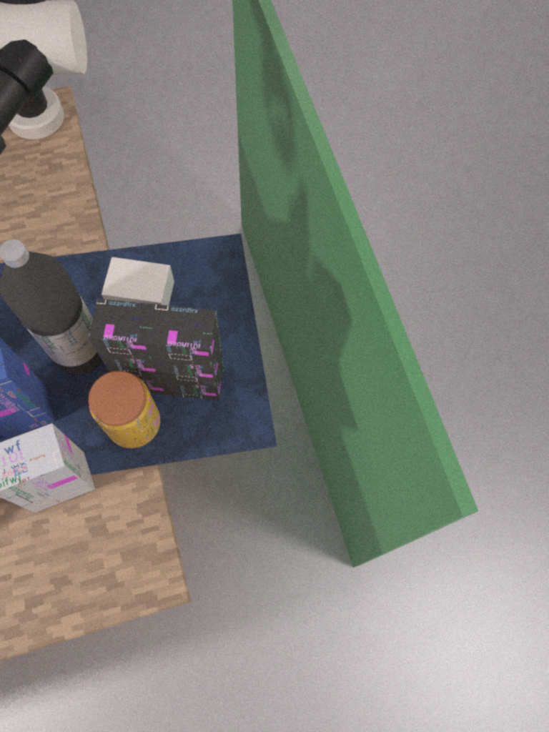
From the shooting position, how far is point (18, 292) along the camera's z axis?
79.3 centimetres

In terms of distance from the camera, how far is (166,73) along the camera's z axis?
6.904ft

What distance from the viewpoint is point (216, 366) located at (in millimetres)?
910

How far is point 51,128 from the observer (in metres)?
1.195

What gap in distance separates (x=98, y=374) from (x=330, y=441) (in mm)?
572

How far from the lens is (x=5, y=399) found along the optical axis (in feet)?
2.836

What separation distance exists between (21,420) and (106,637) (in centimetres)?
76.0

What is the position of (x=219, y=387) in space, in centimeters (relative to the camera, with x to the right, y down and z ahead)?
(-8.7, 3.3, 98.4)

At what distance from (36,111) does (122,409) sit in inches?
25.77

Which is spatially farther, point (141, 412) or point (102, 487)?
point (102, 487)

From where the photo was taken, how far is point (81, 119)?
2.024 m

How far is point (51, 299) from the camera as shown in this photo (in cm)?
81.3

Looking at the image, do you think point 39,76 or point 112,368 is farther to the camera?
point 112,368

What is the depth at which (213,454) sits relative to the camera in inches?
38.81

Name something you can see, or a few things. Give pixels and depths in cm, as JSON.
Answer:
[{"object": "bottle", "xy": [48, 307], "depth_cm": 81.6}]

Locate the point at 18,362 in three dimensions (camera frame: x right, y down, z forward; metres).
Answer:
(-0.364, -0.005, 0.895)

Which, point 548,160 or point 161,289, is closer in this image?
point 161,289

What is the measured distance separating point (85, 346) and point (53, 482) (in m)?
0.215
